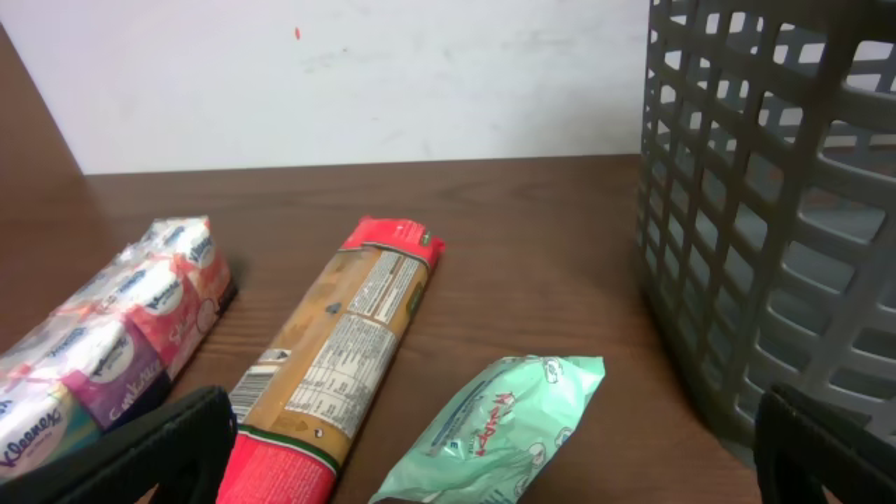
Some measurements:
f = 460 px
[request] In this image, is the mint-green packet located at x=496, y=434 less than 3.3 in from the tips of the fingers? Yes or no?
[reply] no
